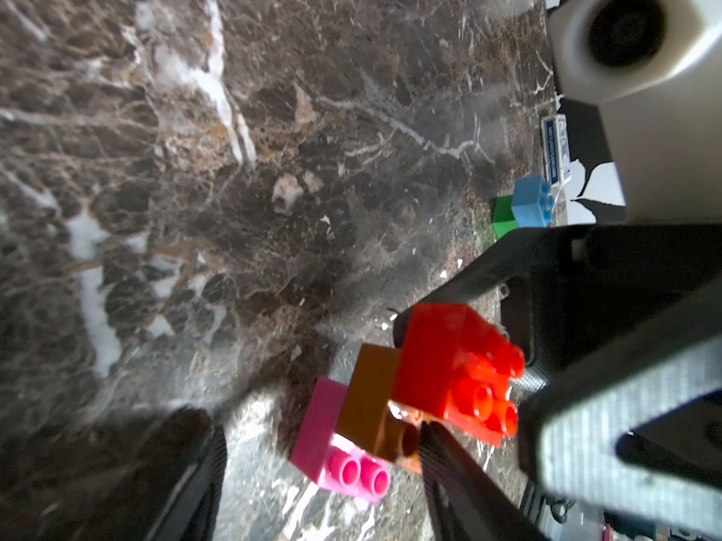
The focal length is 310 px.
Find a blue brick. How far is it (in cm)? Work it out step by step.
Location: (532, 196)
Endpoints: (512, 201), (553, 201)
Size in the image = 553 - 512 = 41 px
True size ≈ 3.2 cm
Distance = focal length * true size / size in the image = 310 * 3.2 / 41 = 24.2 cm
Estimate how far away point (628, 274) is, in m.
0.11
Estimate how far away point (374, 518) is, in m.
0.15
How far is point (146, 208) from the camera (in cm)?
8.7
